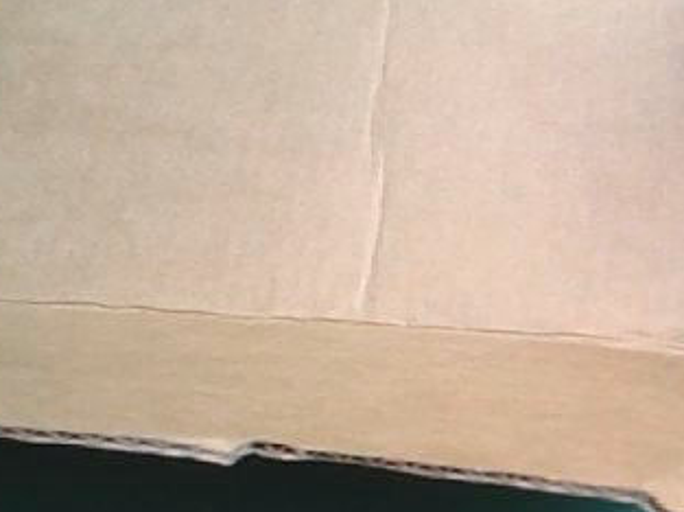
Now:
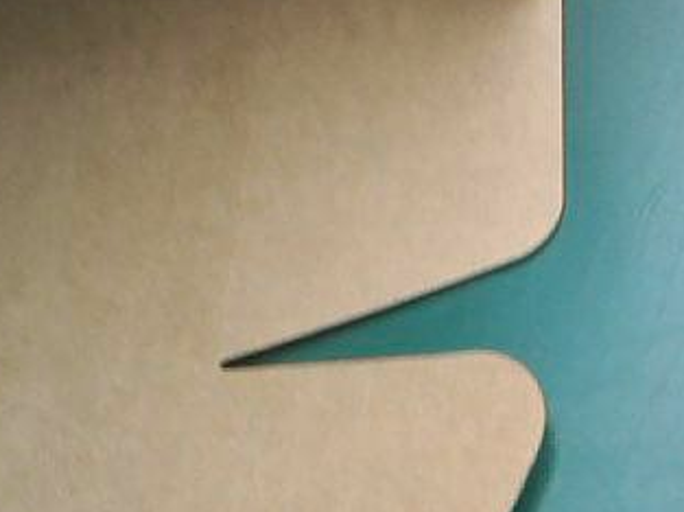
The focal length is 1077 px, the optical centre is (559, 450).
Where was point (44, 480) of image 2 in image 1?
out of view
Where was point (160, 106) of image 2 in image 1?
out of view
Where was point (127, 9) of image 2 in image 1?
out of view
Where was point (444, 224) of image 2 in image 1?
out of view
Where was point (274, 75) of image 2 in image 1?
out of view
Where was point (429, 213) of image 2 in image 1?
out of view
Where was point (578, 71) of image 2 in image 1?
out of view
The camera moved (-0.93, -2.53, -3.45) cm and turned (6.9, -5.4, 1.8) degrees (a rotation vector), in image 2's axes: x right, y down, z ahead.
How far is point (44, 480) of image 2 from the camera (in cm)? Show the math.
Match in image 1: out of view, so can't triangulate
Depth by eye ≈ 29.1 cm
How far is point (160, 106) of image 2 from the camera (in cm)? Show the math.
Match in image 1: out of view, so can't triangulate
Depth by eye ≈ 33.2 cm
